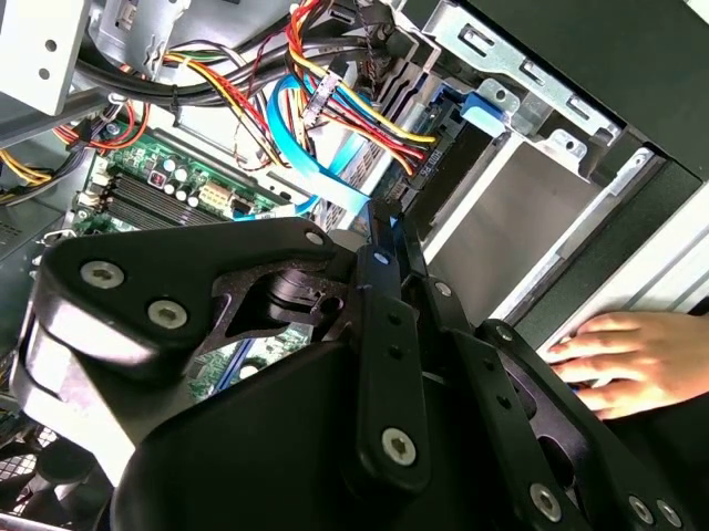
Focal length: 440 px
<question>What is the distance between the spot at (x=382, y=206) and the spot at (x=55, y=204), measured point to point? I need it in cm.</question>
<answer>29.8 centimeters</answer>
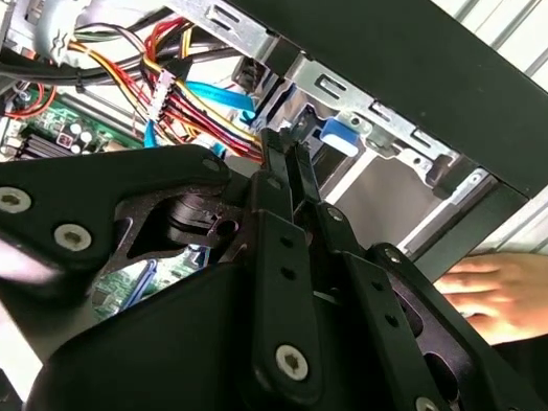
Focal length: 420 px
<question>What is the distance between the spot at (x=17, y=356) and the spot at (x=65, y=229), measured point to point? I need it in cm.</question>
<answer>2.1 centimeters</answer>
